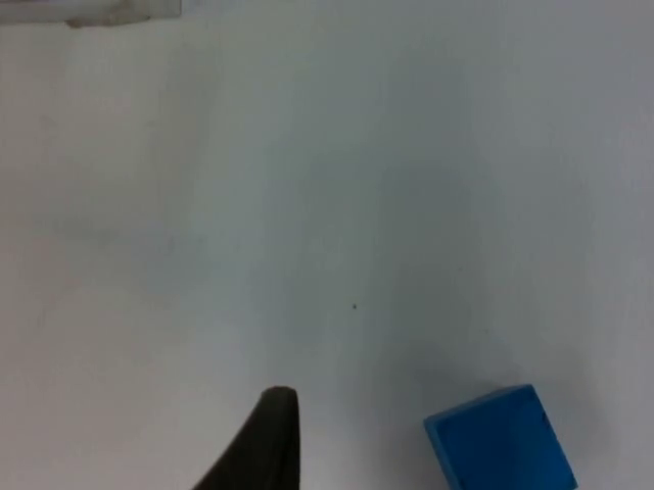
* **depth to the table @ (358, 205) (inches):** 14.3
* **the blue block @ (498, 440) depth (inches):** 11.0
* **the surface at (396, 131) camera range (inches):** 14.6
* **the surface at (528, 106) camera range (inches):** 14.5
